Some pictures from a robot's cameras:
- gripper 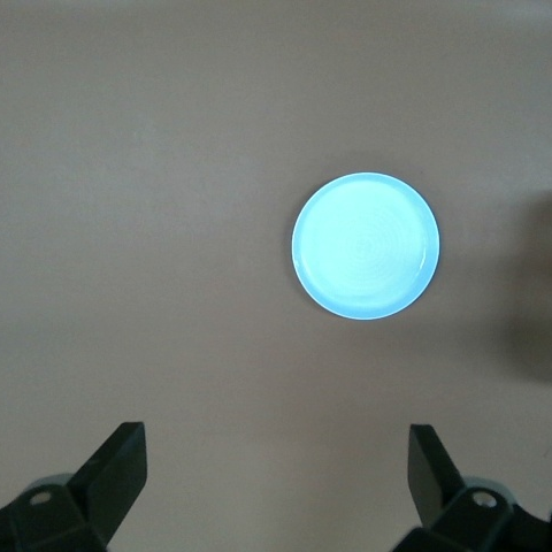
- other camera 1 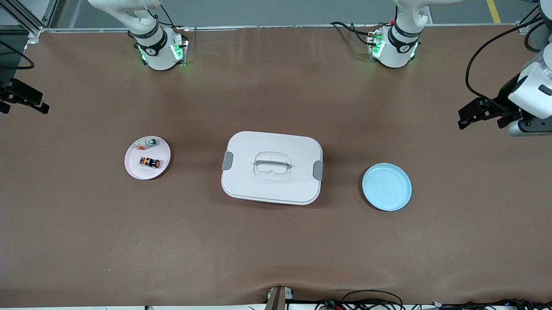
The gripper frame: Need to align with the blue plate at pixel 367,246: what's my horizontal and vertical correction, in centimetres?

For the TCP to aim directly at the blue plate at pixel 367,246, the required in-plane correction is 9.0 cm to the right and 7.0 cm up.

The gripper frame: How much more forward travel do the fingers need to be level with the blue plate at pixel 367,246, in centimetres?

Along the tool axis, the blue plate at pixel 367,246 sits beyond the tool tip by 41.8 cm.

